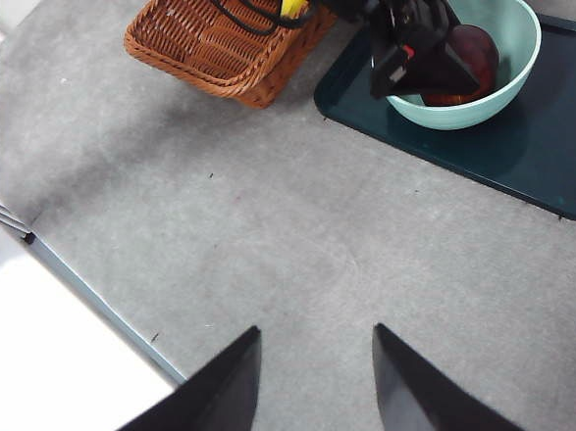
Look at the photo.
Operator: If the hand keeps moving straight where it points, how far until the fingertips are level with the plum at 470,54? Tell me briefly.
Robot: The plum at 470,54: 23.7 cm.
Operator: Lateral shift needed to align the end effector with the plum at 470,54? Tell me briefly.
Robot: Roughly 11.0 cm right for the plum at 470,54.
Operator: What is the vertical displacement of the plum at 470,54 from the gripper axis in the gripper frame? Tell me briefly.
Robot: 7.7 cm up.
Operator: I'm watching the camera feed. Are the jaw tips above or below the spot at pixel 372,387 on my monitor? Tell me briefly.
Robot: In the frame, the jaw tips are above the spot at pixel 372,387.
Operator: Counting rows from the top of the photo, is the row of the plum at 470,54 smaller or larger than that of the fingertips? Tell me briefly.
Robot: The row number is smaller for the plum at 470,54.
